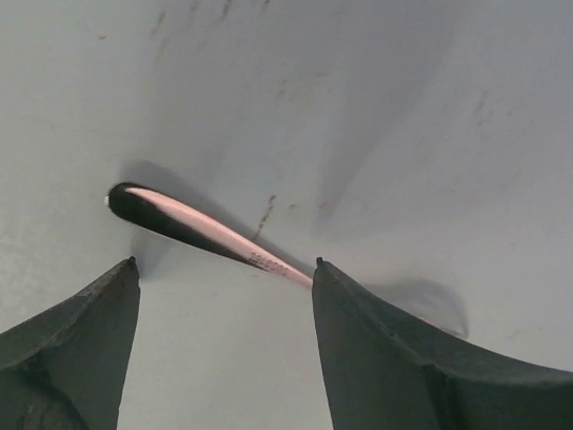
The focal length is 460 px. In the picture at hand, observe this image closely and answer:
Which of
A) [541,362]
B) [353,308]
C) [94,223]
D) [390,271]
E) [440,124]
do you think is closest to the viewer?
[353,308]

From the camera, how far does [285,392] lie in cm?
19.7

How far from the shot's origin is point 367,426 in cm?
8.9

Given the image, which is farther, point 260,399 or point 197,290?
point 260,399

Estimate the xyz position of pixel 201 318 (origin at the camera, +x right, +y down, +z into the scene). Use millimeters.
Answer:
(-32, 38, 165)

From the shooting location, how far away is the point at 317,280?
0.443 ft

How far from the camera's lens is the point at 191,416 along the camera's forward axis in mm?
187

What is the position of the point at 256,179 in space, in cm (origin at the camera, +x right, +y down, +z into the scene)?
(-1.0, -1.1, 14.6)

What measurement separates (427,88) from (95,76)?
0.331 feet

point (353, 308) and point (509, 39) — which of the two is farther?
point (509, 39)

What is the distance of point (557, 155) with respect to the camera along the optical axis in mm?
179

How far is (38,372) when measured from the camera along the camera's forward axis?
0.063 m

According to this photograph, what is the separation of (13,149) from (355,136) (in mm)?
103

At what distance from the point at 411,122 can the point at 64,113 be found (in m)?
0.107

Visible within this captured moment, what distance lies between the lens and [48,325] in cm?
8.4

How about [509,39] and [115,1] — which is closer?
[115,1]

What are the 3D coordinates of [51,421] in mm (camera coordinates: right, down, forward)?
(-37, 33, 67)

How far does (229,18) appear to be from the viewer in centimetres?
12.1

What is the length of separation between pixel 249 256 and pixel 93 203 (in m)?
0.055

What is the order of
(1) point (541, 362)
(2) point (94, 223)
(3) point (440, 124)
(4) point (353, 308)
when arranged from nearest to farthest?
(4) point (353, 308) < (2) point (94, 223) < (3) point (440, 124) < (1) point (541, 362)

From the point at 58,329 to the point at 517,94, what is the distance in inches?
6.17

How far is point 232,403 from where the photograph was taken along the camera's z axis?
0.190 m

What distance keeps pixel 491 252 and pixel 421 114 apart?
0.072 m
